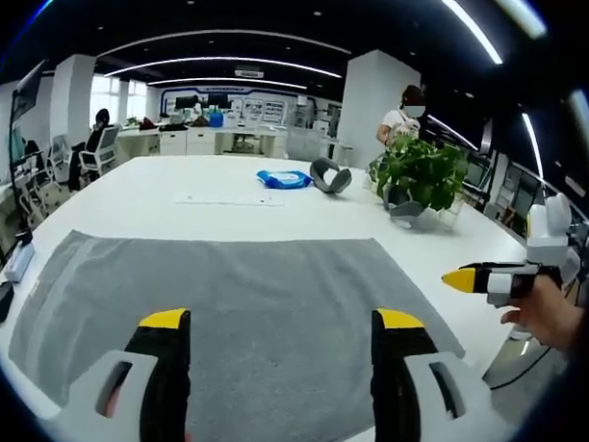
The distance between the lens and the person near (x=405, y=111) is 123.0 cm.
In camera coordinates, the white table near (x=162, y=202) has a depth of 45.6 cm.
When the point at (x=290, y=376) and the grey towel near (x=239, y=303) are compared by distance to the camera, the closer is the point at (x=290, y=376).
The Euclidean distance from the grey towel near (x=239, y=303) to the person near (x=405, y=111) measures 165.1 cm.
